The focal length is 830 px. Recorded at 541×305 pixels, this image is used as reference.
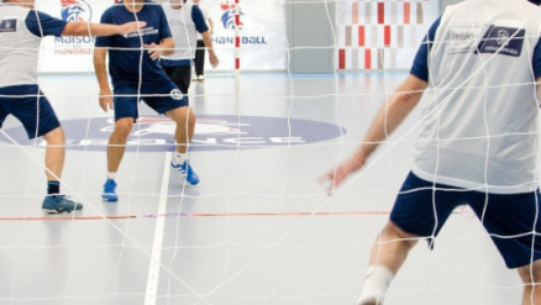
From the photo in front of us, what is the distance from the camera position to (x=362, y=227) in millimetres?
5607

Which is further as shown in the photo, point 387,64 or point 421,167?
point 387,64

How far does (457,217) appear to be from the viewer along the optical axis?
5818mm

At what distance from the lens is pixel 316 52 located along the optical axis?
804 inches

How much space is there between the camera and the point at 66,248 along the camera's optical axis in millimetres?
4977

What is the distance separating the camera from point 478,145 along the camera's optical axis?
2880 mm

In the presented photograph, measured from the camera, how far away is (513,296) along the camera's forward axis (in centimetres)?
424

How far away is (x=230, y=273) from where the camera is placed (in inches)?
177

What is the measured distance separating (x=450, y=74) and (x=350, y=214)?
3127mm

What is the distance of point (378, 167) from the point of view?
778cm

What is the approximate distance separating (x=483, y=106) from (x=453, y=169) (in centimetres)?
24

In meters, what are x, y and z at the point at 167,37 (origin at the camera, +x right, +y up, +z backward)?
(-0.84, 0.93, -6.70)

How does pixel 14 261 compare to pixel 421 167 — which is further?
pixel 14 261

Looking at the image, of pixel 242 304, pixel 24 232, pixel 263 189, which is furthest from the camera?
pixel 263 189

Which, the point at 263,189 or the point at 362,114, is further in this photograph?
the point at 362,114

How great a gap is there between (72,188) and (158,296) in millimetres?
2895

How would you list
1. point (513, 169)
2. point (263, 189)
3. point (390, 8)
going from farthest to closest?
point (390, 8) → point (263, 189) → point (513, 169)

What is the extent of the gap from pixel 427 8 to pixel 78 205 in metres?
15.9

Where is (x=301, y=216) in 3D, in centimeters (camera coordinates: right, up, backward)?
(21, -45, -585)

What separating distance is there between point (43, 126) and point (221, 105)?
23.9 feet

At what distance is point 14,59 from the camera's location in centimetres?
600

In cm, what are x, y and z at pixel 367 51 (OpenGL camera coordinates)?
(239, 252, -2079)

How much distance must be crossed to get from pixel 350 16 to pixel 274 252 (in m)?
15.8
